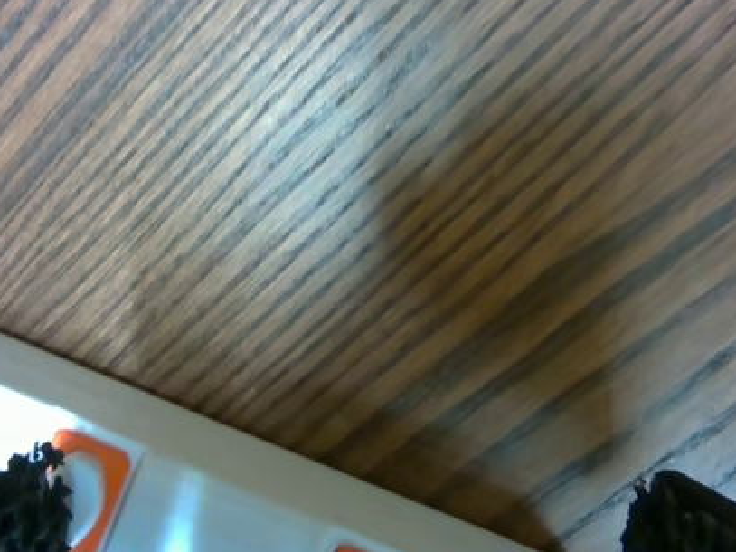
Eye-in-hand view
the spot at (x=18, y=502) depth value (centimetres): 8.0
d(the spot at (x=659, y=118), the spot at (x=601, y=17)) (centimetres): 1.9
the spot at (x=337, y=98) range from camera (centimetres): 10.4
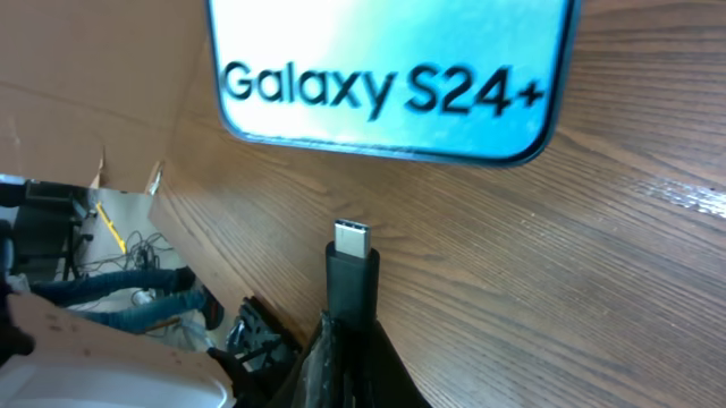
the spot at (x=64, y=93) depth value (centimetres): 63.1
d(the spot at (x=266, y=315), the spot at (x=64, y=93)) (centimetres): 52.6
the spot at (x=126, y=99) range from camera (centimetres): 69.7
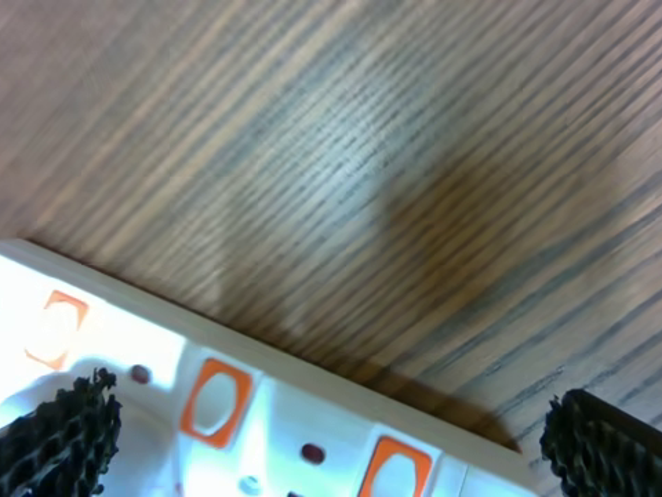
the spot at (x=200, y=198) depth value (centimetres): 14.4
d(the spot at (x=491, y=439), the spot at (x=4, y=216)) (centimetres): 18.1
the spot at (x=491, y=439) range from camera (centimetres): 13.6
